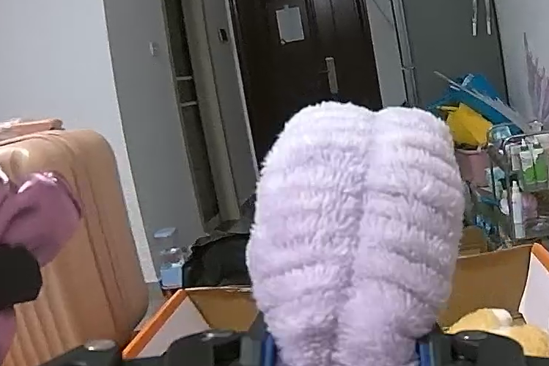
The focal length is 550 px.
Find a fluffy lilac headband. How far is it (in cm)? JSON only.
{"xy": [358, 223], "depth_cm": 11.9}
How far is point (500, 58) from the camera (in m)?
2.889
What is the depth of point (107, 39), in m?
2.548
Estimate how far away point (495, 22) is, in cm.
284.2
